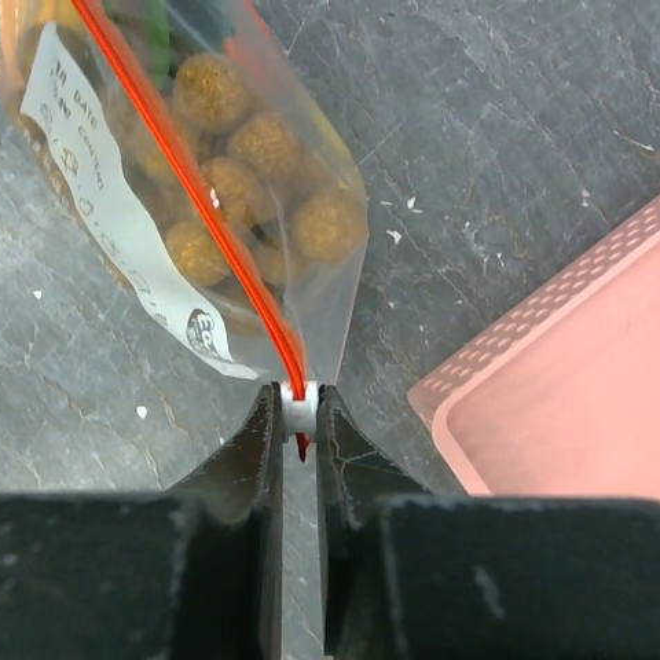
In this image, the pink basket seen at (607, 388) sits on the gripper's right.
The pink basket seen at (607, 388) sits 15.2 in from the camera.
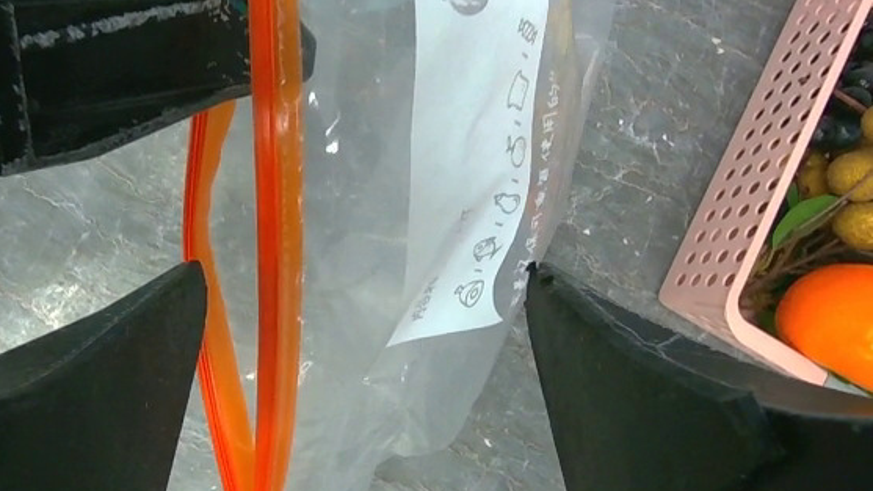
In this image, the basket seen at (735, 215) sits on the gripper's right.
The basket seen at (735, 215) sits 13.7 in from the camera.
